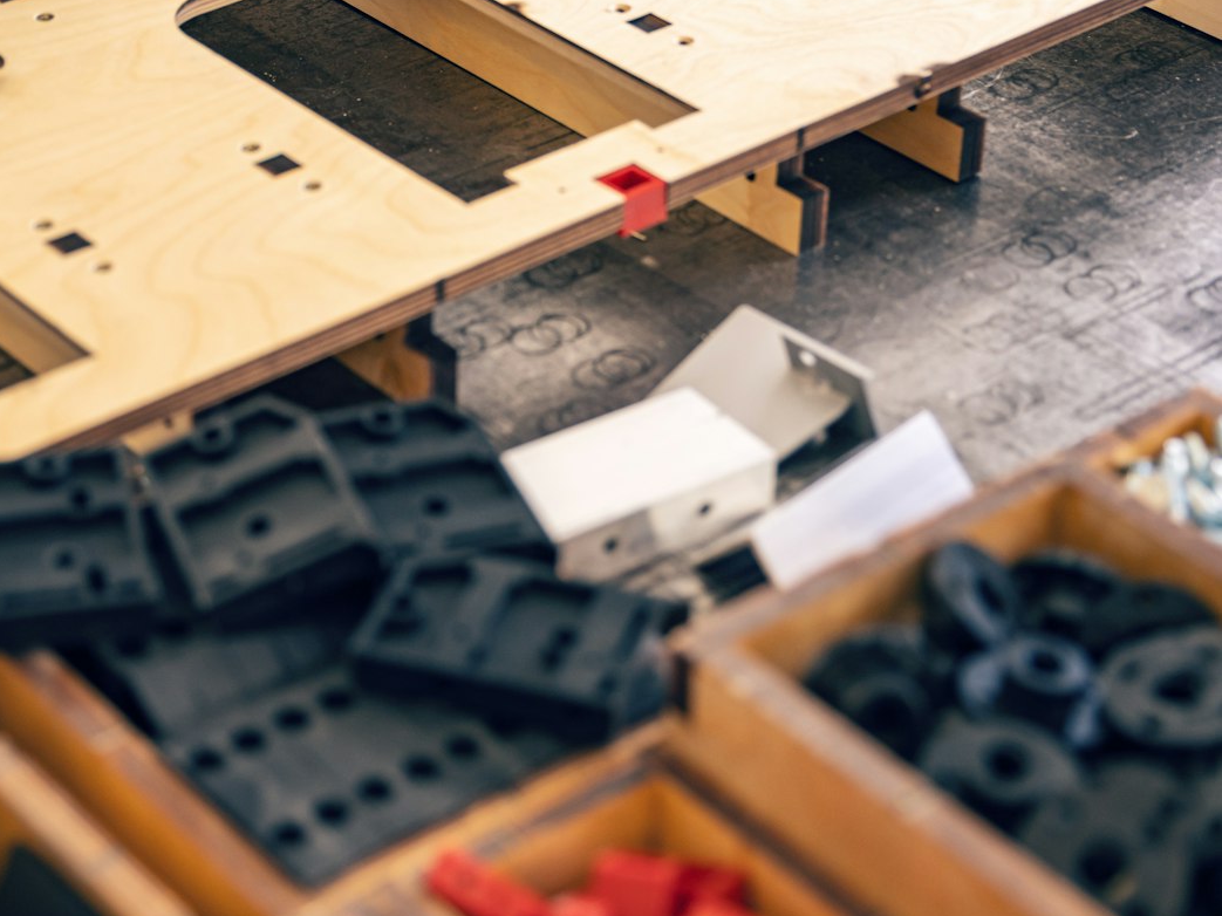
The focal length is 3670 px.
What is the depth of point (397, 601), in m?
1.227
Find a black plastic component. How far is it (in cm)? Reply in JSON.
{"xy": [348, 770], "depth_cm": 118.7}
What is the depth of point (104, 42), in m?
1.628
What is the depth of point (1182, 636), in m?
1.204
